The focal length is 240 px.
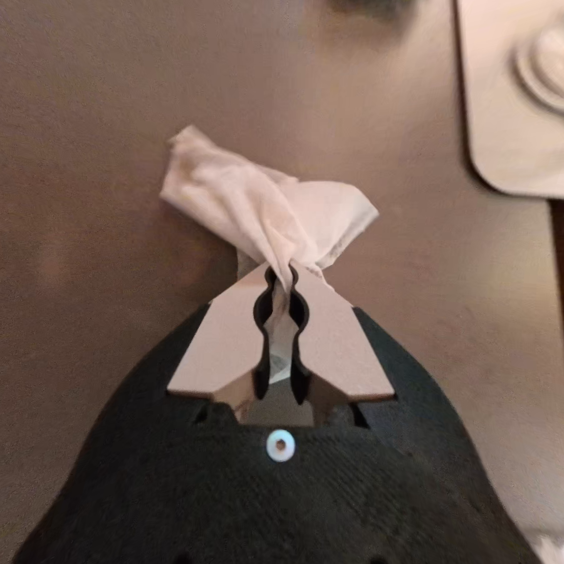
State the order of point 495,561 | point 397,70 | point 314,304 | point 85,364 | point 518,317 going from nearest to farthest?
point 495,561 < point 314,304 < point 85,364 < point 518,317 < point 397,70

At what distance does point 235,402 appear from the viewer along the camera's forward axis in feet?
0.226

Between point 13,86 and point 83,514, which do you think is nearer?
point 83,514

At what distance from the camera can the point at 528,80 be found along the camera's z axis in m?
0.190

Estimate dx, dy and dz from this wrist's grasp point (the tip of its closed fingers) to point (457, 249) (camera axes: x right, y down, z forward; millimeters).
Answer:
(126, -9, 17)

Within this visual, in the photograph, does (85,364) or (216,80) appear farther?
(216,80)

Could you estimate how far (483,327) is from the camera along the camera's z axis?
0.534ft

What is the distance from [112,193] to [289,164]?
0.119 meters

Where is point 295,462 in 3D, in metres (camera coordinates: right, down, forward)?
(0.003, 0.036, 0.047)

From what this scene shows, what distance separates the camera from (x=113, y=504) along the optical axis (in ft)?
0.137

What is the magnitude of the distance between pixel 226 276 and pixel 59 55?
193 millimetres

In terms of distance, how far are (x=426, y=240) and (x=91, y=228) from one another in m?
0.224

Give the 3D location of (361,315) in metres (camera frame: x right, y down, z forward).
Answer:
(0.030, 0.013, 0.090)

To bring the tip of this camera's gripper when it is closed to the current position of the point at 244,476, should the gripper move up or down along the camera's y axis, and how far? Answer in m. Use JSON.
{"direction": "down", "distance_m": 0.052}

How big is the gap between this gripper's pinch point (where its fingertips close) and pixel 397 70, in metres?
0.184

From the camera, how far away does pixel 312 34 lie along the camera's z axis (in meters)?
0.186

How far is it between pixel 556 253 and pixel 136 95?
1.068 feet

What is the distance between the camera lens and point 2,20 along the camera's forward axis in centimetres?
16.4

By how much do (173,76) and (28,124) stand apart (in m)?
0.100

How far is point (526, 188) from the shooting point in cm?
17.8

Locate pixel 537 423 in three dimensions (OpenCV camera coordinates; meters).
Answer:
(0.168, 0.093, 0.156)

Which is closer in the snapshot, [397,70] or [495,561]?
[495,561]

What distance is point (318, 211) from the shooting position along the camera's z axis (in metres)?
0.145

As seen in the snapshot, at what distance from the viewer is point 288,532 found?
39mm

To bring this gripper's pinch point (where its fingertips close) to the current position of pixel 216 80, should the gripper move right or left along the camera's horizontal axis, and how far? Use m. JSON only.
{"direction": "left", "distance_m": 0.048}

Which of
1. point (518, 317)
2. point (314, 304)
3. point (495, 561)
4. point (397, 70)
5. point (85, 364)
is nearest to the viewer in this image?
point (495, 561)

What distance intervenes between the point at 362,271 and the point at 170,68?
7.86 inches
